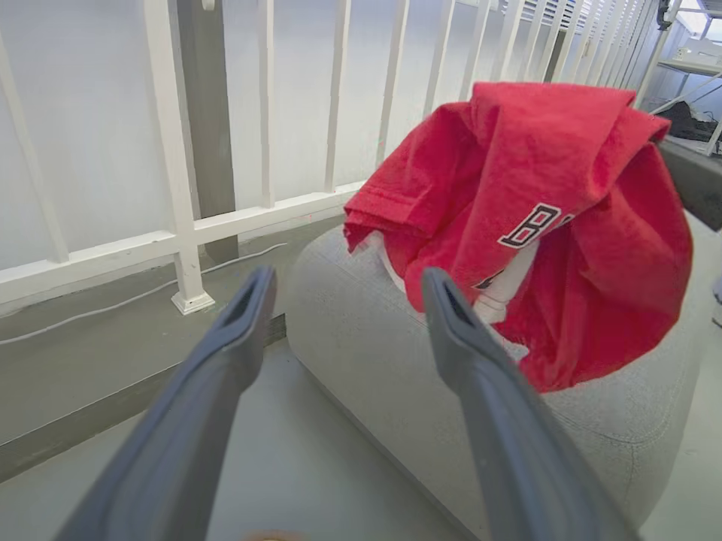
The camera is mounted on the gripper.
(1) Estimate the distance that separates the held garment at (530, 187) and the spot at (445, 291).
Solution: 3 in
(2) Check whether the held garment at (530, 187) lies at a greater depth than the spot at (585, 59).
Solution: no
(3) Could you tell me how far apart the spot at (616, 394) and the spot at (97, 149) really are?
Solution: 39 in
(4) depth from camera for the spot at (616, 394)
Solution: 15 in
